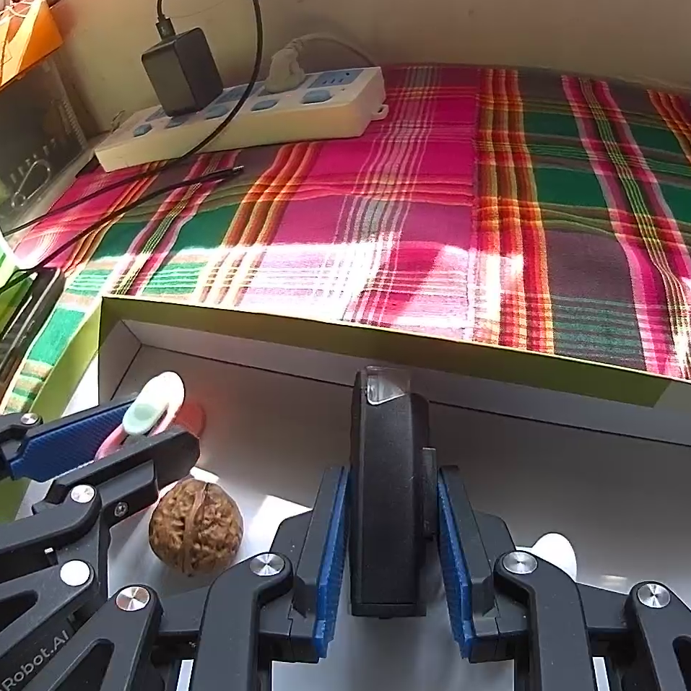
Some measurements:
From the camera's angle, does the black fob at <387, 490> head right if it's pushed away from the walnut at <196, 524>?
yes
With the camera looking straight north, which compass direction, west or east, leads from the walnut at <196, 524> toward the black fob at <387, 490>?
east
